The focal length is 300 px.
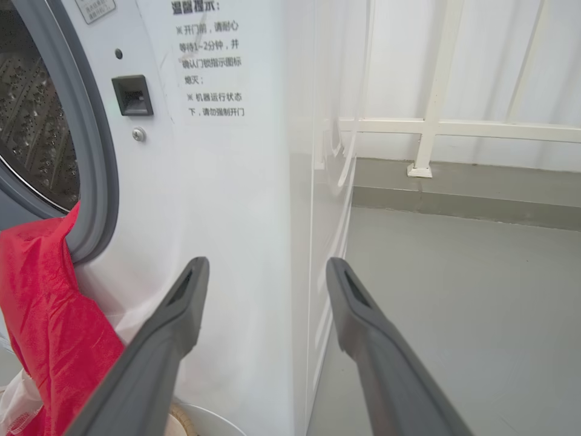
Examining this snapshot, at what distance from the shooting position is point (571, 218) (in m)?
0.874

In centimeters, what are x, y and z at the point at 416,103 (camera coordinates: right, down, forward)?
(37.6, -34.5, 93.7)

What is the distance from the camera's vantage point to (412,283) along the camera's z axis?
71.2 centimetres

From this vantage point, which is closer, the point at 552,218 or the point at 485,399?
the point at 485,399

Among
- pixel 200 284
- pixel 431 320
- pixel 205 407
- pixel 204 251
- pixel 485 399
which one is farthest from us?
pixel 431 320

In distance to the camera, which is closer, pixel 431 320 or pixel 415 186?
pixel 431 320

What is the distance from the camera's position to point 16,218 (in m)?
0.338

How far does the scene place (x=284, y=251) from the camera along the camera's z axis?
174 millimetres

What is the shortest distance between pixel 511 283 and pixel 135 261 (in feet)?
2.575

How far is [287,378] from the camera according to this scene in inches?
9.62

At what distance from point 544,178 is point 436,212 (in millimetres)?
375

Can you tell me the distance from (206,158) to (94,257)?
0.658ft

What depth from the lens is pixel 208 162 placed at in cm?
15.3

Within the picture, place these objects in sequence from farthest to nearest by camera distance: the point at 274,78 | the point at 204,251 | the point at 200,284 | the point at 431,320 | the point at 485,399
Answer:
the point at 431,320 → the point at 485,399 → the point at 204,251 → the point at 274,78 → the point at 200,284

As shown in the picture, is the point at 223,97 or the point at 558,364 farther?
the point at 558,364

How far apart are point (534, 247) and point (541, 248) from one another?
0.64 inches

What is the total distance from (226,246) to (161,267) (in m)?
0.090

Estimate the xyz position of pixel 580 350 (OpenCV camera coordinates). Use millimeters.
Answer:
(517, 237, 558)

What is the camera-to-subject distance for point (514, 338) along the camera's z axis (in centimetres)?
58.5

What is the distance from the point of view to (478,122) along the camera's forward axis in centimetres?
89.2

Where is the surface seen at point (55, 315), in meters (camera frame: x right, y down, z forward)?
(-0.228, 0.095, 0.260)

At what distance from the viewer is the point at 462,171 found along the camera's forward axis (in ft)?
3.394

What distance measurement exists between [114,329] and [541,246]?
0.987 meters
